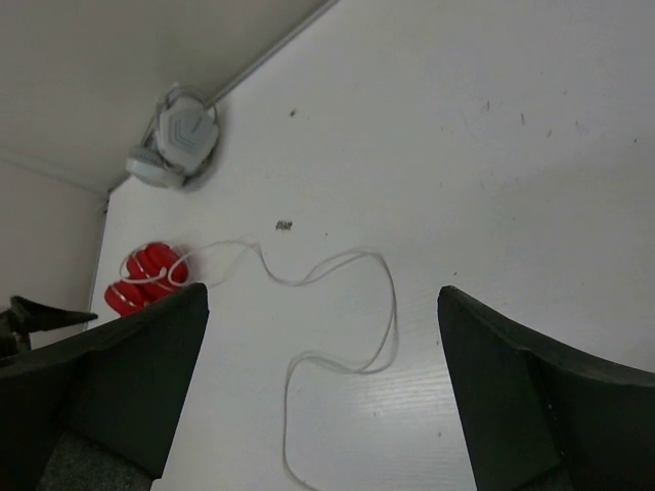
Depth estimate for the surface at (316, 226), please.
45.7cm

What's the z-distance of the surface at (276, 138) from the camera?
55.8cm

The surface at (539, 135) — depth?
32.3cm

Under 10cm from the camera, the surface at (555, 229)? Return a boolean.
False

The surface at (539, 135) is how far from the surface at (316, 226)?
24.0cm

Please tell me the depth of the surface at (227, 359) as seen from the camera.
48.7cm

